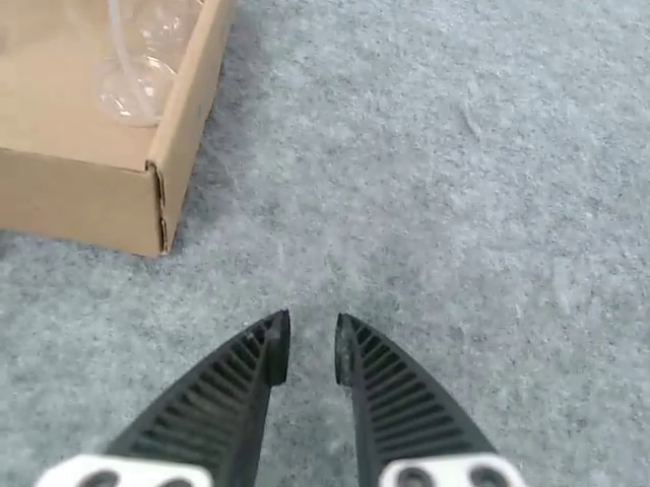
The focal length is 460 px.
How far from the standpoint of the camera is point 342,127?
215 millimetres

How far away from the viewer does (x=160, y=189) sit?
0.133 meters

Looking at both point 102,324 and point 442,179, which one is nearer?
point 102,324

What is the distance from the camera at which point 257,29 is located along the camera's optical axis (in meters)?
0.232

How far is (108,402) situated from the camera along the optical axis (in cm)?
14.2

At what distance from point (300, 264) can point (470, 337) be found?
0.072 meters

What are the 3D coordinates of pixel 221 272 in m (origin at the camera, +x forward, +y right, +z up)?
(0.169, -0.042, -0.010)

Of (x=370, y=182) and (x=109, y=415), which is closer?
(x=109, y=415)

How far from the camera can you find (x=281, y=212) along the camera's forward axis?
0.186 m

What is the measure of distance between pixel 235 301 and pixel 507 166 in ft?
0.489

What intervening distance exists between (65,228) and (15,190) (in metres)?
0.020

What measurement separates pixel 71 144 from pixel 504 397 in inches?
7.48

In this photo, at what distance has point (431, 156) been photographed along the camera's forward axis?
0.720ft

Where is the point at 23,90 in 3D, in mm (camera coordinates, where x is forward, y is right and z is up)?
(182, -124, 61)

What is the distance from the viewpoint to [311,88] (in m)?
0.221

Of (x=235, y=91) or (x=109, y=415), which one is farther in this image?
(x=235, y=91)

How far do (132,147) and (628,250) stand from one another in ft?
0.754

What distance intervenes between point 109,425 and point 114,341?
0.026 meters

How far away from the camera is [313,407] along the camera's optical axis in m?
0.154

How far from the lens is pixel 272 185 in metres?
0.191

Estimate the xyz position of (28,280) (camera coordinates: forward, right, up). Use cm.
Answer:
(15.2, -10.1, -1.2)
